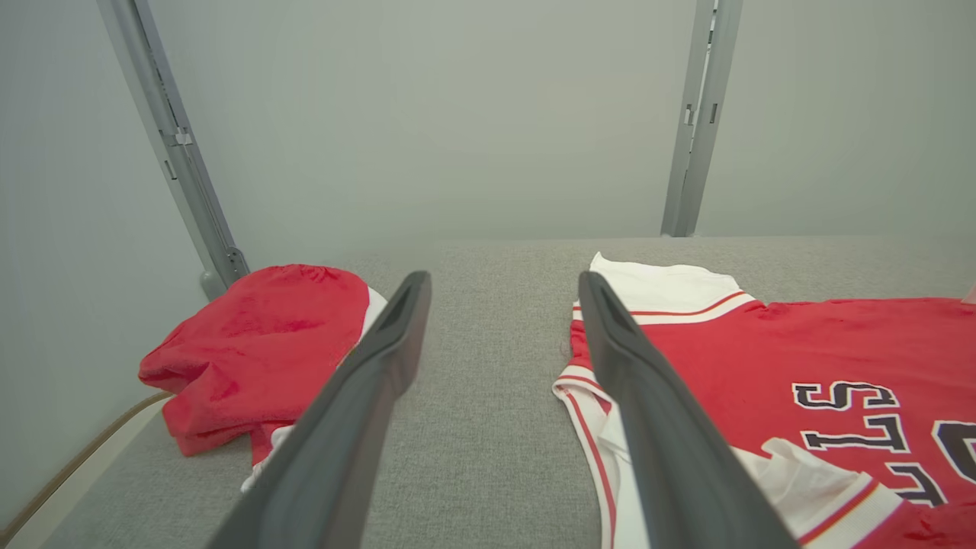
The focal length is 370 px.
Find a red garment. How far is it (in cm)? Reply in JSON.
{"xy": [245, 361], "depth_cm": 25.9}
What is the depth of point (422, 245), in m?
0.510
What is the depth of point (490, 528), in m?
0.195
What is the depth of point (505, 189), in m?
0.767
